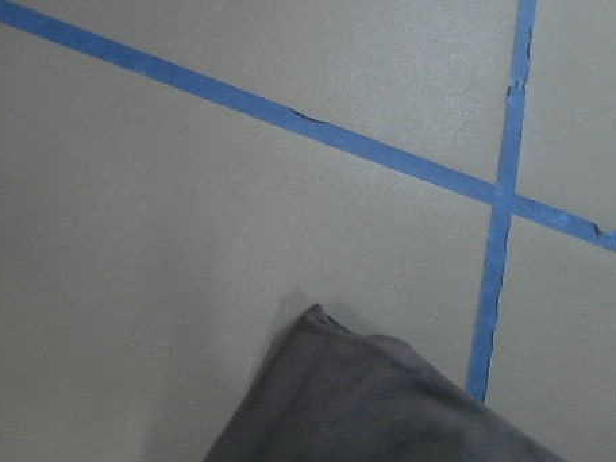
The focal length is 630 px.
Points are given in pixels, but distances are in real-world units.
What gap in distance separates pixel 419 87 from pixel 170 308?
0.493 ft

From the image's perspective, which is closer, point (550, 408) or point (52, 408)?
point (52, 408)

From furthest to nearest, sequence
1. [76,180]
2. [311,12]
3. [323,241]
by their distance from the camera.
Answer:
[311,12] > [323,241] > [76,180]

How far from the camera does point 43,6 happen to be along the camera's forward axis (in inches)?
9.61

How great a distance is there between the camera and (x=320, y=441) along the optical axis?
0.23m

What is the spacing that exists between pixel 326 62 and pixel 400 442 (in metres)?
0.16

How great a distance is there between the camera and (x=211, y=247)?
24.0 centimetres

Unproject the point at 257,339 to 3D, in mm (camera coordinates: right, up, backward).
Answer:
(-19, -41, -237)

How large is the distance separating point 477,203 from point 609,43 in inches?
5.04

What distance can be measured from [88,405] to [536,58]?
25.8 centimetres

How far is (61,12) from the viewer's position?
24.5cm

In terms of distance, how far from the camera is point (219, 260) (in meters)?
0.24

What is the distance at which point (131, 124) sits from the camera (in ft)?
0.80

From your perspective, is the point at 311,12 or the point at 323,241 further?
the point at 311,12

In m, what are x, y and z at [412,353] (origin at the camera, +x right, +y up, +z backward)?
(0.041, -0.048, -0.254)

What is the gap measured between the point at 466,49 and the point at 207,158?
0.460 feet

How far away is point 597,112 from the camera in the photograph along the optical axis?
0.32m

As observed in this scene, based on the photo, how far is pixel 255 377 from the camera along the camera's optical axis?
0.764 feet

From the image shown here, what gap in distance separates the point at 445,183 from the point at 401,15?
84mm

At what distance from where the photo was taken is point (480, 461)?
25.1cm

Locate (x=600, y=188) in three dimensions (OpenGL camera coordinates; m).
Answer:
(0.138, 0.020, -0.306)

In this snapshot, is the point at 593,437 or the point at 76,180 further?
the point at 593,437

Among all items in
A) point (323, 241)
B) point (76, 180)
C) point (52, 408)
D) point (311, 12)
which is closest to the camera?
point (52, 408)
